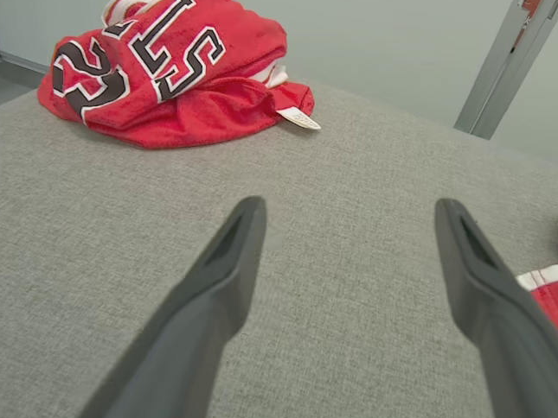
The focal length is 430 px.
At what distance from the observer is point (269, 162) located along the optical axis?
309 mm

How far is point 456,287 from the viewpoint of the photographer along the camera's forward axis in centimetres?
8.2

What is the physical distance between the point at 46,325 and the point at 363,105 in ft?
1.099

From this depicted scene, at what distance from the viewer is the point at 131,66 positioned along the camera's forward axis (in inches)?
11.65

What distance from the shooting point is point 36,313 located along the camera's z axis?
0.204 m

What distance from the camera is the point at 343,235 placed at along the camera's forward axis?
0.263m

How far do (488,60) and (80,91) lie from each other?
618 mm

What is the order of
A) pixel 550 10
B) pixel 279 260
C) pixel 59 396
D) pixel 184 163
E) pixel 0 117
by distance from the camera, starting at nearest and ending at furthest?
1. pixel 59 396
2. pixel 279 260
3. pixel 184 163
4. pixel 0 117
5. pixel 550 10

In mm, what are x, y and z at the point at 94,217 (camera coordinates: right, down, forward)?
(-101, 4, 250)

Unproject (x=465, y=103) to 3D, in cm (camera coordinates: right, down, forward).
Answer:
(33.1, -18.8, 70.3)

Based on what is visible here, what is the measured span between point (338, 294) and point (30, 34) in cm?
96.5

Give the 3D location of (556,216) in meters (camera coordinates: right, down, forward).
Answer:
(0.228, 0.007, 0.319)

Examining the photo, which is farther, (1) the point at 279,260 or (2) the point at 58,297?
(1) the point at 279,260

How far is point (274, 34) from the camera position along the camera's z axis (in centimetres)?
37.0

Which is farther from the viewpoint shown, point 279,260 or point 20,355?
point 279,260

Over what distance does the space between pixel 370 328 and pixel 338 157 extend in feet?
0.500

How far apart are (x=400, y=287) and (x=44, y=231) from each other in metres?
0.194

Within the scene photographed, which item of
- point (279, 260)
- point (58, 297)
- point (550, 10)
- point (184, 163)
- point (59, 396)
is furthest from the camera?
point (550, 10)

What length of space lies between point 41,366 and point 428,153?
1.028ft

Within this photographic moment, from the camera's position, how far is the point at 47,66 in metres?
0.944

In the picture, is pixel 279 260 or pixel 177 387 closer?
pixel 177 387

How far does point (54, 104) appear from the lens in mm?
321

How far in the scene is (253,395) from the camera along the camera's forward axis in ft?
0.616
